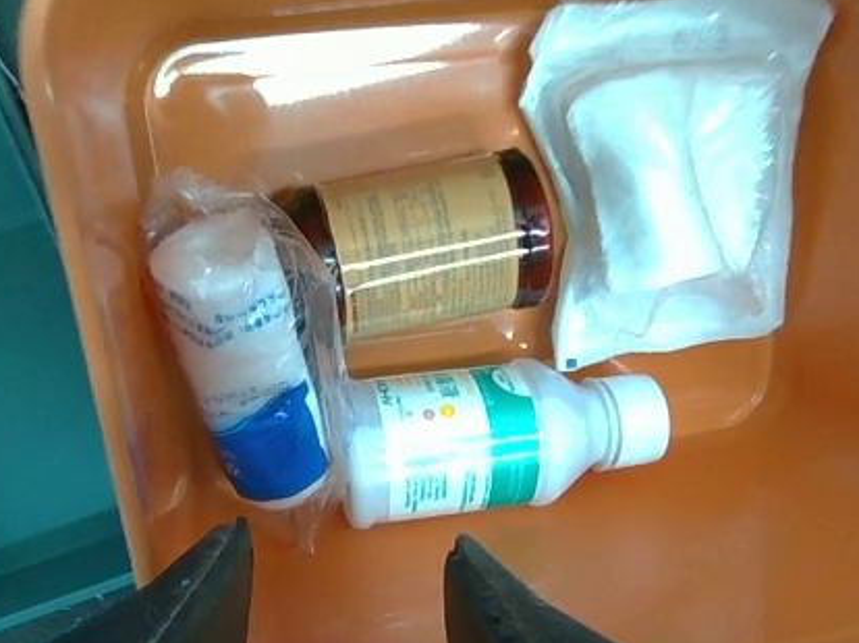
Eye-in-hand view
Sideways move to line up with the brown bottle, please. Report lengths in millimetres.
right 18 mm
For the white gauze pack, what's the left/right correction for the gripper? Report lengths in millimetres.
right 88 mm
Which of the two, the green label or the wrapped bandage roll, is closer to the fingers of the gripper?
the wrapped bandage roll
